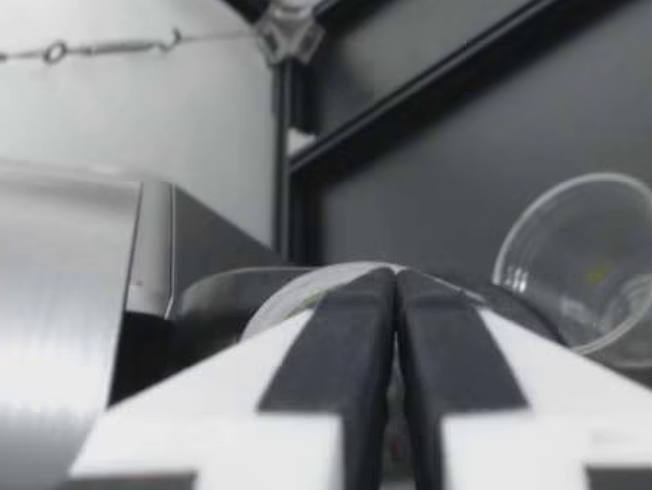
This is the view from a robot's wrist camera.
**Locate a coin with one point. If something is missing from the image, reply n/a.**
n/a

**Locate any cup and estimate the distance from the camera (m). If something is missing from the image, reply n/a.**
(x=602, y=265), 0.458 m

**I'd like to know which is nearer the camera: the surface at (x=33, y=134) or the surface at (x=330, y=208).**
The surface at (x=33, y=134)

